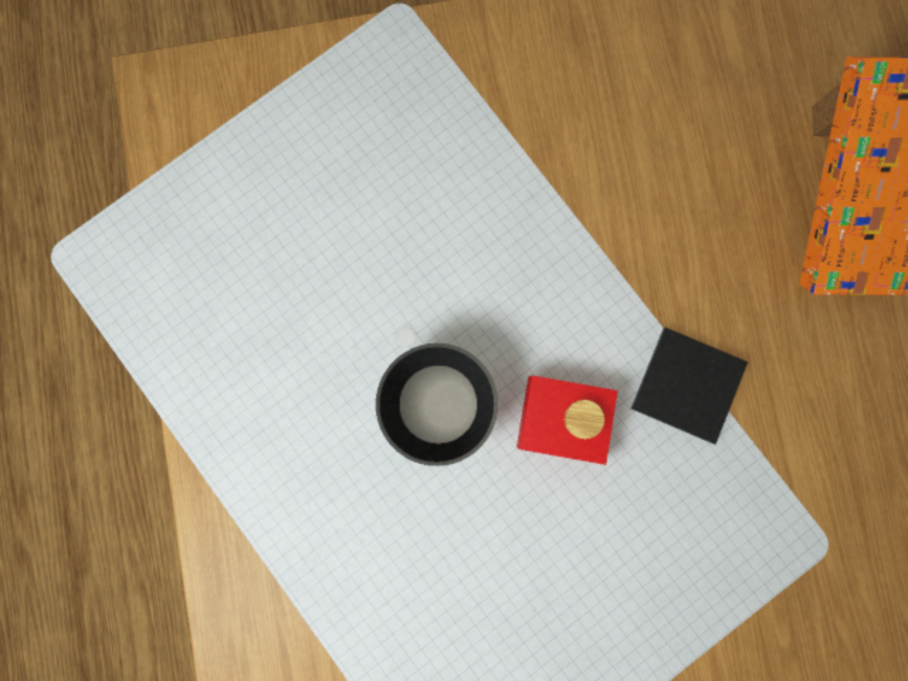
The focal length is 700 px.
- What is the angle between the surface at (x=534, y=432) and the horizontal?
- 0°
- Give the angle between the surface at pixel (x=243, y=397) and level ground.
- 0°
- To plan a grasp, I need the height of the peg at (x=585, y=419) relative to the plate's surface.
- 10 millimetres
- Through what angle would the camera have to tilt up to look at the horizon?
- 85°
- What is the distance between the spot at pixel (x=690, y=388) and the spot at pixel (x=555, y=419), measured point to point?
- 140 millimetres
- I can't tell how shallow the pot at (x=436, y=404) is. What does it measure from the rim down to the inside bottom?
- 56 millimetres
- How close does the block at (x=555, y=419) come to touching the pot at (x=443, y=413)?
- 31 millimetres
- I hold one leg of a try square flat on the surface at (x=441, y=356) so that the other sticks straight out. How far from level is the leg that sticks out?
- 14°
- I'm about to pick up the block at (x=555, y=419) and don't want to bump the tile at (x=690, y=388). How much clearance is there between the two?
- 22 millimetres
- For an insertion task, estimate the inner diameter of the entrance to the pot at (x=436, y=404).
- 101 millimetres
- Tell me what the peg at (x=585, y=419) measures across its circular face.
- 35 millimetres
